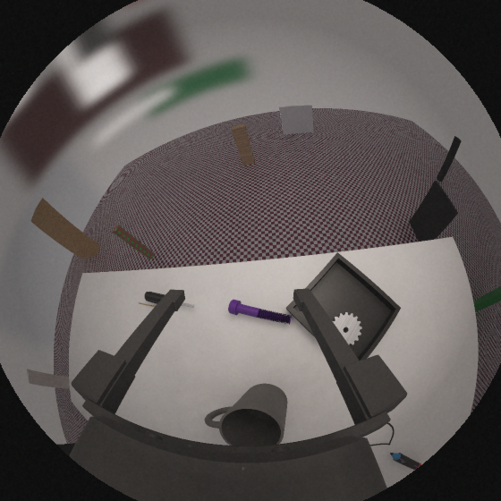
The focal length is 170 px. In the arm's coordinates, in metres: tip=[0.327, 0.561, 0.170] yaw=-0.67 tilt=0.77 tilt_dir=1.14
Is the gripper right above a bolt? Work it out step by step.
Bolt: at (257, 312)
Where the gripper would land, going straight down: (260, 313)
Gap right in the picture ≈ -0.004 m
Gap up in the picture ≈ 0.000 m
Picture right, in the arm's axes = (cos(yaw), sin(yaw)) = (cos(-0.67), sin(-0.67)) = (0.784, -0.621)
Picture up, in the arm's axes = (-sin(yaw), cos(yaw)) = (0.621, 0.784)
Move = gap right · picture right + gap up · picture up = -0.004 · (0.784, -0.621) + 0.000 · (0.621, 0.784) = (-0.003, 0.002) m
New position = tip + move = (0.327, 0.561) + (-0.003, 0.002) = (0.324, 0.563) m
Distance to move = √((-0.003)² + 0.002²) = 0.004 m
Lined up (within 0.02 m)? 0.004 < 0.02, so yes
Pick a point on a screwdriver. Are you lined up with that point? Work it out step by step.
Screwdriver: at (157, 297)
Where the gripper would land, going straight down: (260, 313)
Gap right in the picture ≈ -0.204 m
Gap up in the picture ≈ 0.031 m
Picture right, in the arm's axes = (cos(yaw), sin(yaw)) = (cos(-0.67), sin(-0.67)) = (0.784, -0.621)
Picture up, in the arm's axes = (-sin(yaw), cos(yaw)) = (0.621, 0.784)
Move = gap right · picture right + gap up · picture up = -0.204 · (0.784, -0.621) + 0.031 · (0.621, 0.784) = (-0.141, 0.151) m
New position = tip + move = (0.327, 0.561) + (-0.141, 0.151) = (0.186, 0.712) m
Distance to move = √((-0.141)² + 0.151²) = 0.207 m
Lined up (within 0.02 m)? 0.207 ≥ 0.02, so no
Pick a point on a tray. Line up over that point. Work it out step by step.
Tray: at (352, 298)
Where the gripper would land, going straight down: (260, 313)
Gap right in the picture ≈ 0.151 m
Gap up in the picture ≈ 0.006 m
Picture right, in the arm's axes = (cos(yaw), sin(yaw)) = (cos(-0.67), sin(-0.67)) = (0.784, -0.621)
Picture up, in the arm's axes = (-sin(yaw), cos(yaw)) = (0.621, 0.784)
Move = gap right · picture right + gap up · picture up = 0.151 · (0.784, -0.621) + 0.006 · (0.621, 0.784) = (0.122, -0.089) m
New position = tip + move = (0.327, 0.561) + (0.122, -0.089) = (0.449, 0.472) m
Distance to move = √(0.122² + (-0.089)²) = 0.151 m
Lined up to begin with (within 0.02 m)? 0.151 ≥ 0.02, so no
